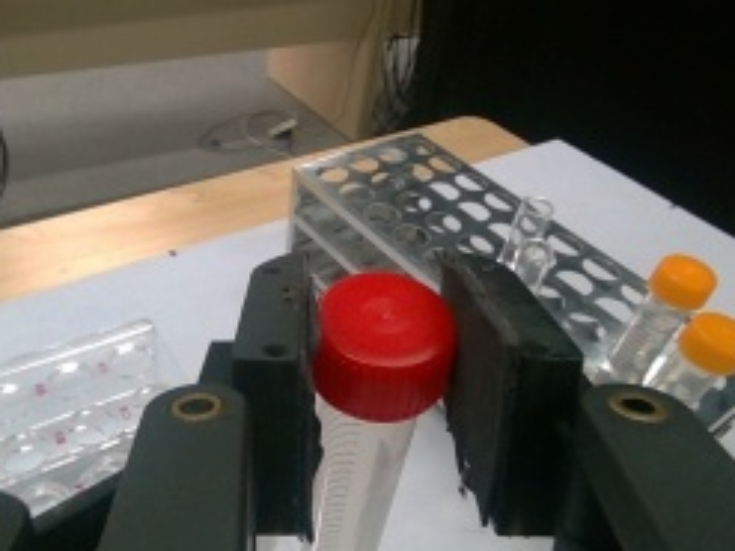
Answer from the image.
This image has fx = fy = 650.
Checking: how far is the red cap @ (385, 344) from my camera right now?
Options: 34.5 in | 16.0 in | 3.5 in | 7.4 in
Answer: 3.5 in
Length of the straight line joining the spot at (489, 248) and the red cap @ (385, 344)?
Options: 6.4 in | 10.3 in
Answer: 10.3 in
Estimate how far from the lens the spot at (162, 25) is.
Options: 58.6 in | 207.0 in | 110.1 in | 31.2 in
Answer: 58.6 in
Give me the direct distance from the spot at (162, 25) to the spot at (650, 424).
Options: 64.0 in | 42.0 in
Answer: 64.0 in
Check whether the distance from the camera to the spot at (611, 69) exceeds 75 in.
Options: No | Yes
Answer: No
How far into the scene is the spot at (290, 338), counting from the camera?
Options: 2.0 in | 3.0 in
Answer: 3.0 in
Checking: how far is the spot at (620, 475) from the spot at (611, 69)?
Options: 255.2 in | 87.3 in | 149.3 in | 51.1 in
Answer: 51.1 in
